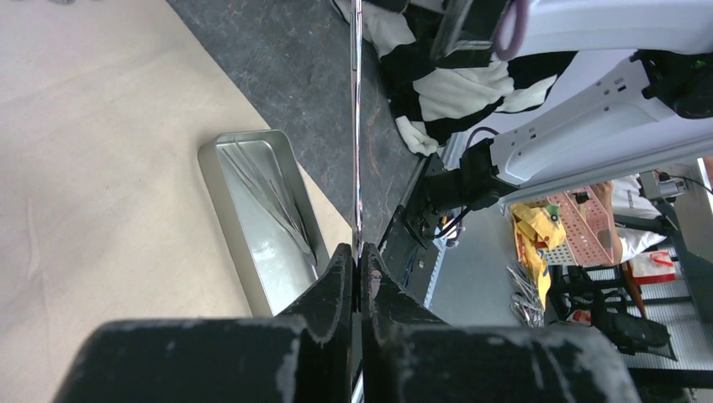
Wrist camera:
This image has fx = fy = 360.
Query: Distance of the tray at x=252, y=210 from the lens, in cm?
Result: about 34.7 cm
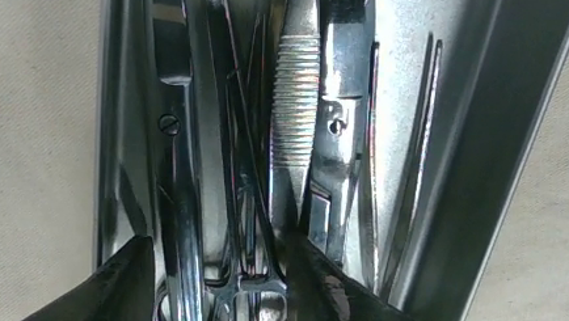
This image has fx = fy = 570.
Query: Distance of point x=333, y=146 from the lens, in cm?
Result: about 14.2 cm
